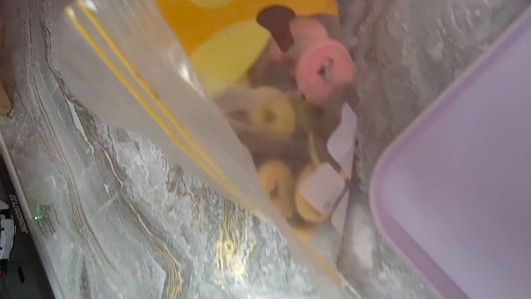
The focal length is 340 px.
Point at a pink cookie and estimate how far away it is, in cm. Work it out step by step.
Position in the image: (324, 70)
Edges: (298, 88), (347, 51)
Apparent size = sqrt((347 - 298)**2 + (88 - 51)**2) = 61 px
True size ~ 3.0 cm
Depth = focal length * true size / apparent size = 340 * 3.0 / 61 = 16.7 cm
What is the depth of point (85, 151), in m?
0.31
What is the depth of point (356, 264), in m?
0.19
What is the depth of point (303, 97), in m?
0.17
